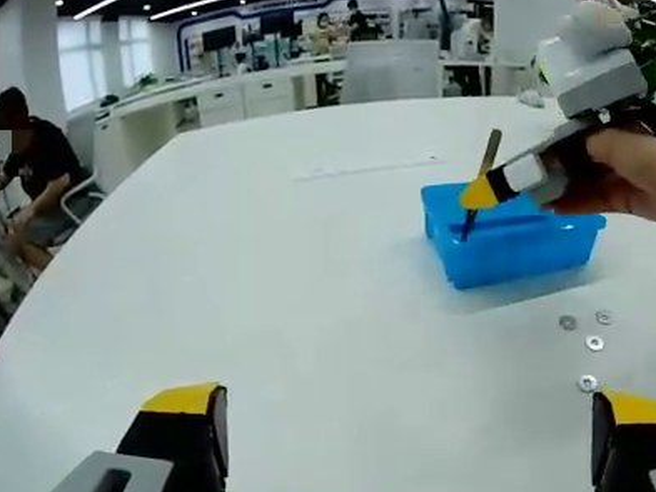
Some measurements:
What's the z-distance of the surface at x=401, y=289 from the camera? ~32.0 centimetres.
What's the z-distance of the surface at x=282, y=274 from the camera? ~36.8 centimetres.
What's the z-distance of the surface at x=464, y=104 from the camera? ~94.7 centimetres.
